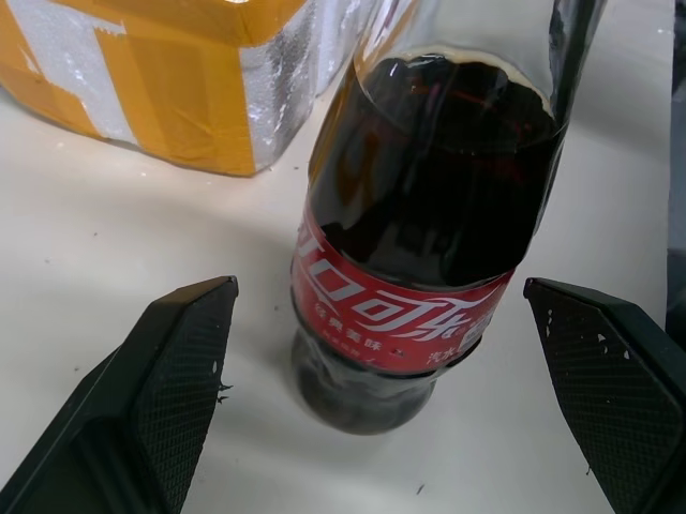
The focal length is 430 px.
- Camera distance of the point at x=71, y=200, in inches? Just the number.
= 8.2
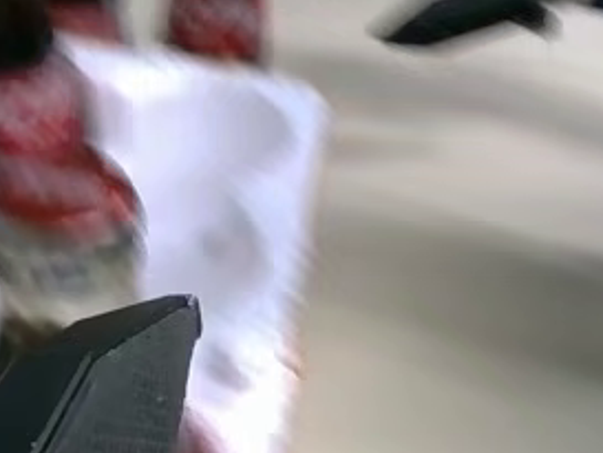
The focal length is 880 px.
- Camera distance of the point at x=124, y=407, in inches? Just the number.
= 3.2
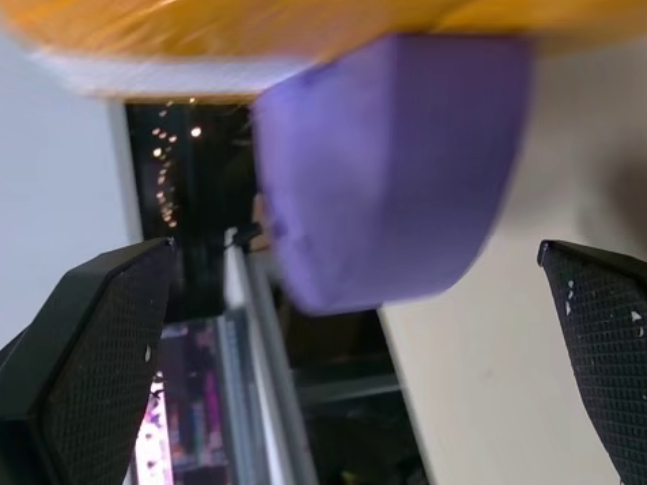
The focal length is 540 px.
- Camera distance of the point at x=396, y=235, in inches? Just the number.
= 3.7
